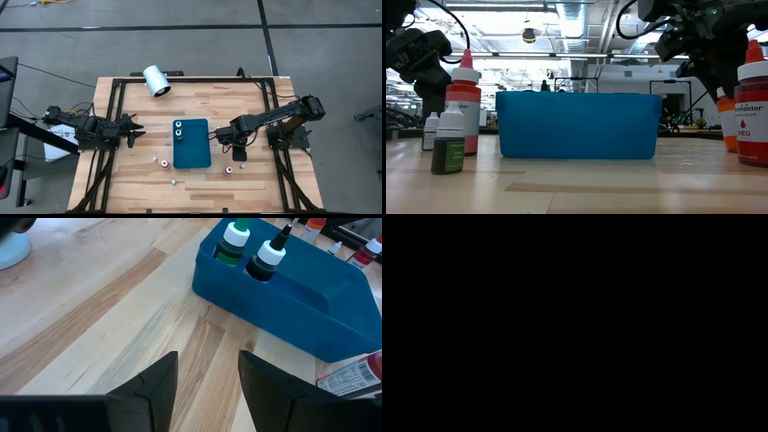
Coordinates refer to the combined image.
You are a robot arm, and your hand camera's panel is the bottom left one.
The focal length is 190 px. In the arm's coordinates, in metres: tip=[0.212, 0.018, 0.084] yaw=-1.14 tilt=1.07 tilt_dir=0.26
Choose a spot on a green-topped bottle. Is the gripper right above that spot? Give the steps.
Green-topped bottle: at (232, 245)
Spot straight below the gripper: (172, 409)
Offset right in the picture ≈ 0.037 m
Offset up in the picture ≈ 0.155 m
Picture right, in the arm's axes = (cos(yaw), sin(yaw)) = (cos(-1.14), sin(-1.14)) = (0.418, -0.909)
Picture up, in the arm's axes = (-sin(yaw), cos(yaw)) = (0.909, 0.418)
Move = offset right × picture right + offset up × picture up = 0.037 × (0.418, -0.909) + 0.155 × (0.909, 0.418) = (0.156, 0.031) m
Goal = tip + move = (0.212, 0.018) + (0.156, 0.031) = (0.368, 0.049) m
Distance to move = √(0.156² + 0.031²) = 0.159 m
Lined up (within 0.02 m)? 0.159 ≥ 0.02, so no
